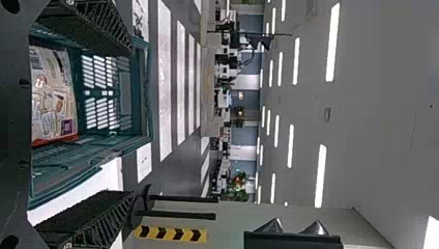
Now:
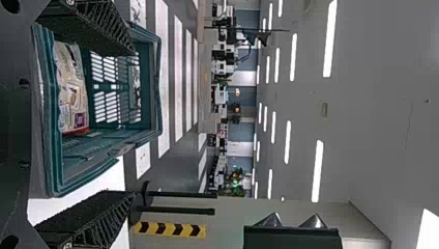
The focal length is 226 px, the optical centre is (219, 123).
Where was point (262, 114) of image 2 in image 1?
[265, 118]
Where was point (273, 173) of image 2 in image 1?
[277, 178]
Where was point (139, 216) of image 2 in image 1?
[139, 220]
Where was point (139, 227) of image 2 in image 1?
[139, 231]
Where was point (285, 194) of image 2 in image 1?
[288, 199]
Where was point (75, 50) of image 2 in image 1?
[63, 56]
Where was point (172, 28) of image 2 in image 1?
[175, 33]
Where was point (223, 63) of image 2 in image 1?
[226, 67]
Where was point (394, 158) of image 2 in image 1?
[398, 163]
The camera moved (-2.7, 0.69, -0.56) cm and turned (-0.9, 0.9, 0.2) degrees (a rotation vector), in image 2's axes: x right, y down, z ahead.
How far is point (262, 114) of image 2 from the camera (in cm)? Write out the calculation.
Same point in image 1: (265, 118)
Lens distortion: small
Corrected for the turn = (265, 118) rotated by (0.9, -0.9, -0.2) degrees = (261, 114)
Parallax in x = 261 - 262 = -1 px, too small to triangulate
Depth by eye ≈ 1136.7 cm
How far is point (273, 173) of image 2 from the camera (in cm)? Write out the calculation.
Same point in image 1: (277, 178)
Lens distortion: small
Corrected for the turn = (277, 178) rotated by (0.9, -0.9, -0.2) degrees = (273, 174)
Parallax in y = 174 - 173 = 1 px, too small to triangulate
Depth by eye ≈ 832.6 cm
